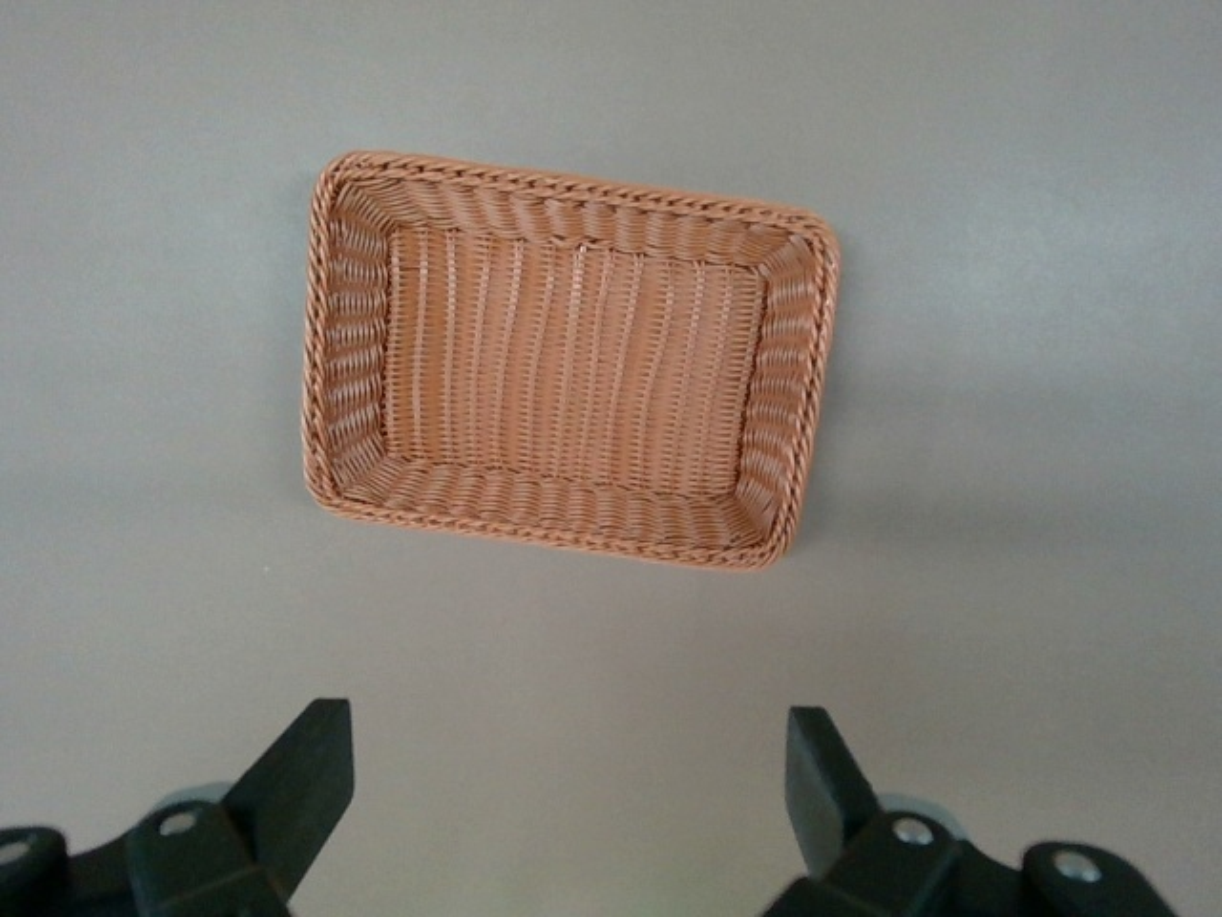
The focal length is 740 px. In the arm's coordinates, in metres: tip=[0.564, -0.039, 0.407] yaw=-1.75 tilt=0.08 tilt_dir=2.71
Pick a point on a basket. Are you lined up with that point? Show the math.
Basket: pixel (562, 362)
Going straight down, the gripper lands at: (614, 459)
Offset right in the picture ~ -0.038 m
Offset up in the picture ~ 0.073 m
Picture right, in the arm's axes = (cos(yaw), sin(yaw)) = (cos(-1.75), sin(-1.75)) = (-0.178, -0.984)
Picture up, in the arm's axes = (-sin(yaw), cos(yaw)) = (0.984, -0.178)
Move = offset right * picture right + offset up * picture up = -0.038 * (-0.178, -0.984) + 0.073 * (0.984, -0.178) = (0.079, 0.024) m
Goal = tip + move = (0.564, -0.039) + (0.079, 0.024) = (0.643, -0.015) m
Distance to move = sqrt(0.079**2 + 0.024**2) = 0.083 m
Lined up (within 0.02 m)? 0.083 >= 0.02, so no
